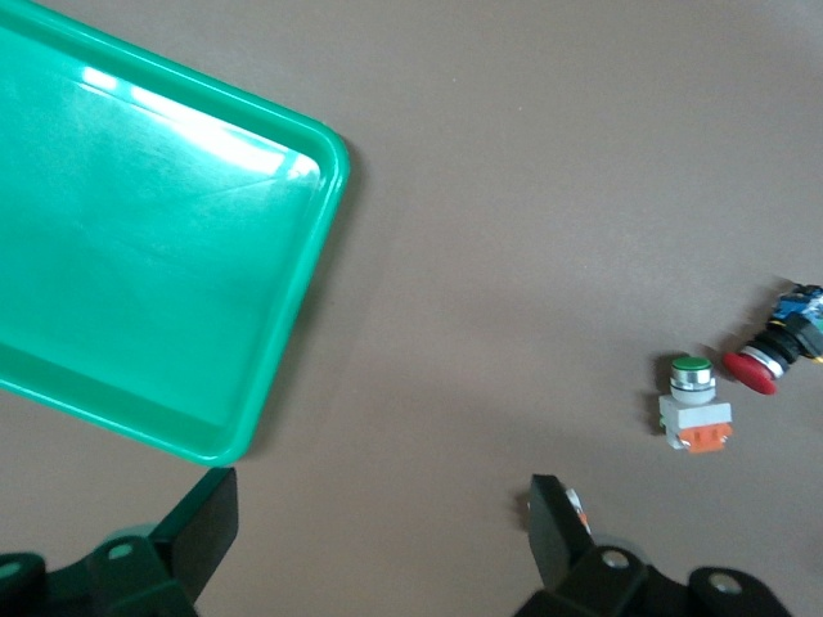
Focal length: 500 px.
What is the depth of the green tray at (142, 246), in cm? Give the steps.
Real size ≈ 24.8 cm
Edges: (53, 406), (185, 68)
Size in pixels = √((185 - 53)² + (406 - 68)²) = 363 px
Depth = focal length · real size / size in pixels = 500 · 24.8 / 363 = 34.2 cm
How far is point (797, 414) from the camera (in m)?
0.37
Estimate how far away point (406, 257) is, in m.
0.35
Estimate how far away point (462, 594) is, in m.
0.40
